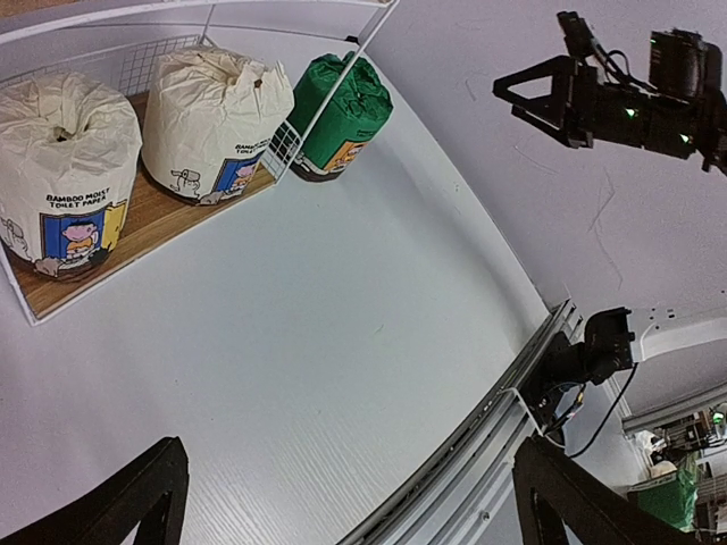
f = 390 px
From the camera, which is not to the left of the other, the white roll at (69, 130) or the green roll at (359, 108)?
the green roll
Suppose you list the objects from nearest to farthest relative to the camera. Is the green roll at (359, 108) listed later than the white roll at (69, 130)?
yes
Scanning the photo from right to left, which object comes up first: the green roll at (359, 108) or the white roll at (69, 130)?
the green roll
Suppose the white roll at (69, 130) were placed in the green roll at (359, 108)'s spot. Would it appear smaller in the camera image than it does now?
yes
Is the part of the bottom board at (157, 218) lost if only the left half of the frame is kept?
no
